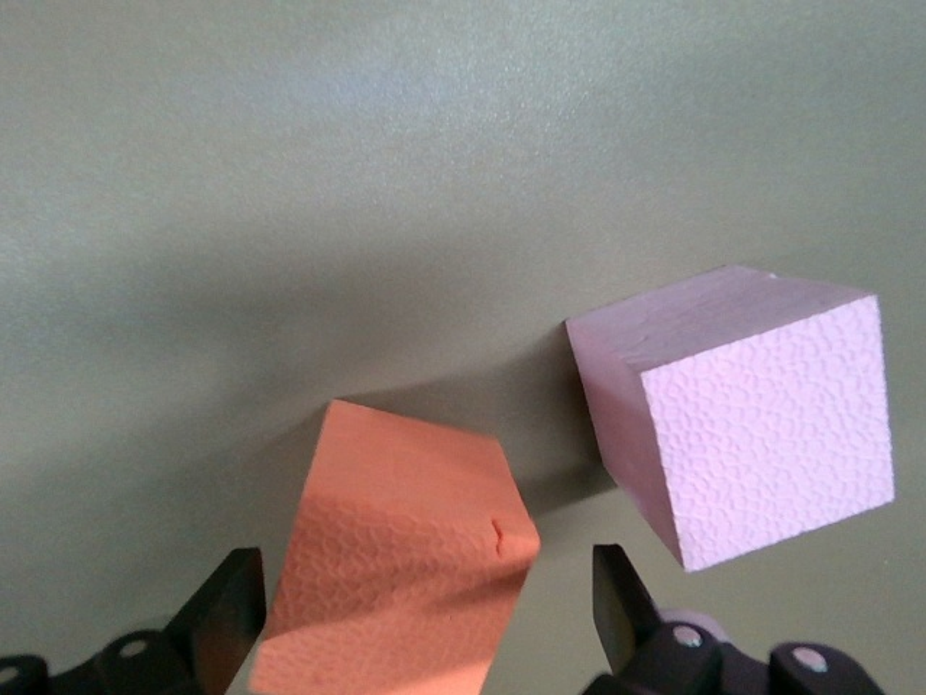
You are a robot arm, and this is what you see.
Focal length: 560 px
| the pink block at (734,380) span across | 8.3 centimeters |
| the pink block at (734,380) depth from viewpoint | 13.1 centimeters |
| distance from camera to the orange block at (415,542) | 12.9 centimeters |
